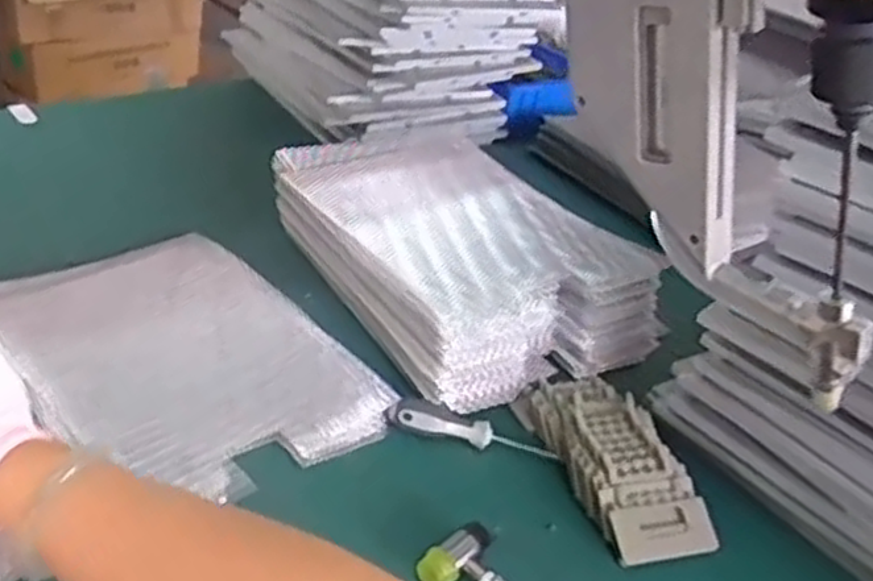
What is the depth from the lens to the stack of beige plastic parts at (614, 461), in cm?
75.2
